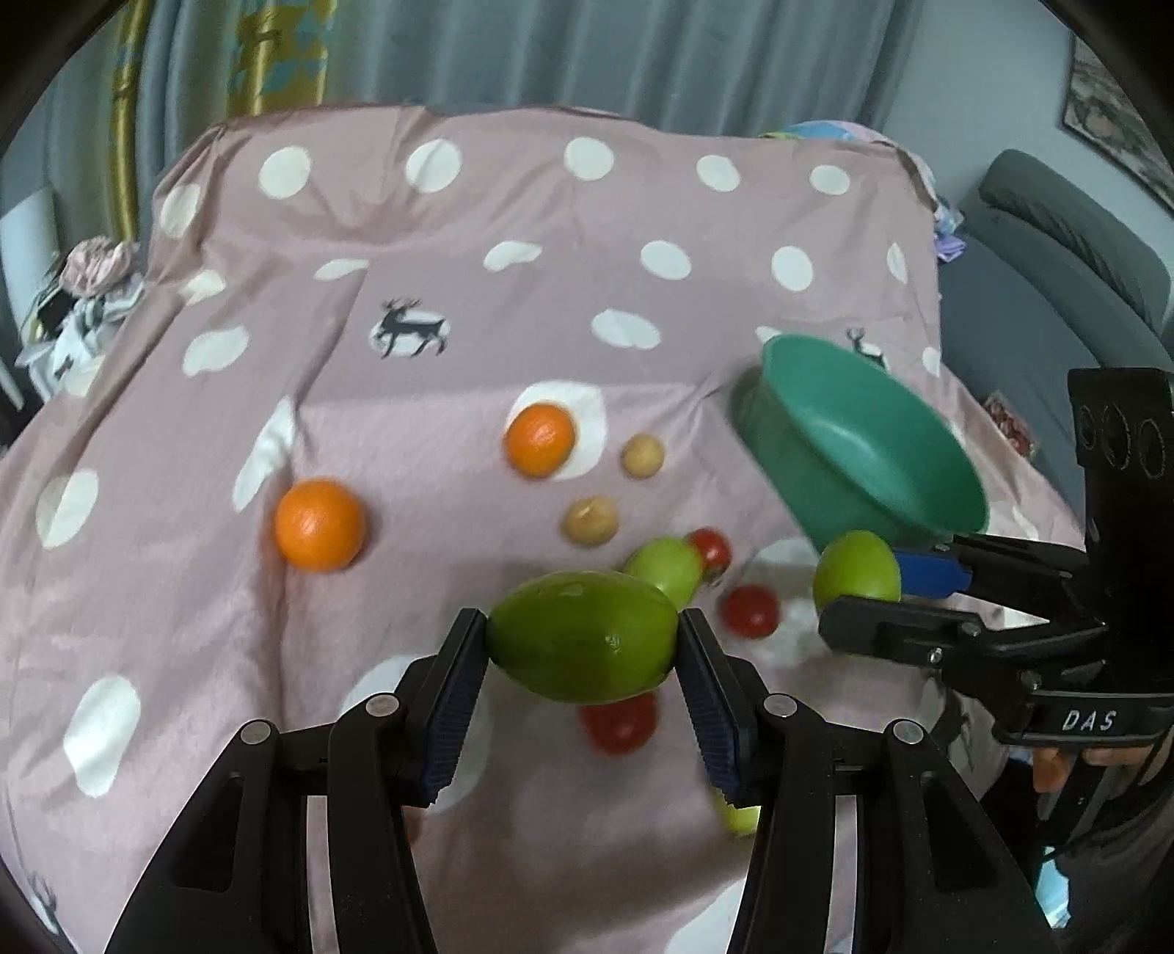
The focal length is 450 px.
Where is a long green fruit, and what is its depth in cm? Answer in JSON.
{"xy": [584, 637], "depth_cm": 10.0}
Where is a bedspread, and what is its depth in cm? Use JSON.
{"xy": [441, 353], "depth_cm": 32.7}
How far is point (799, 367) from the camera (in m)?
0.32
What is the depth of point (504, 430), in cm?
27.1
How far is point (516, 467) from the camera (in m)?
0.26
